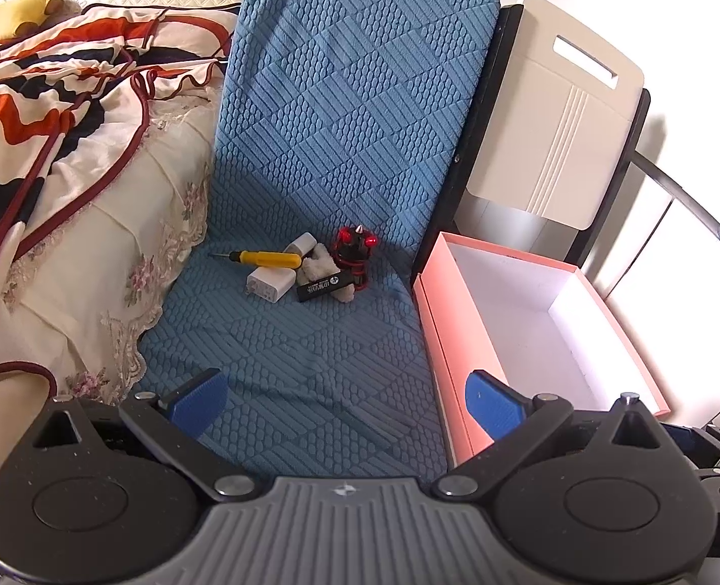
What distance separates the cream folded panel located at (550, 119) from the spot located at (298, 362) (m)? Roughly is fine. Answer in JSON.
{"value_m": 0.52}

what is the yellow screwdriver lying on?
blue quilted fabric

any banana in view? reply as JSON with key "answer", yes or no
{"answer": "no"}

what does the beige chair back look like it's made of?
It looks like molded plastic.

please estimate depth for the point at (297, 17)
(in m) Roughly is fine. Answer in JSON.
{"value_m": 0.42}

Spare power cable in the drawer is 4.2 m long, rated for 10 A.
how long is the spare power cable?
The spare power cable is 4.2 m long.

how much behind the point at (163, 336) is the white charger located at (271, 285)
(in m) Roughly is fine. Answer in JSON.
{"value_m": 0.09}

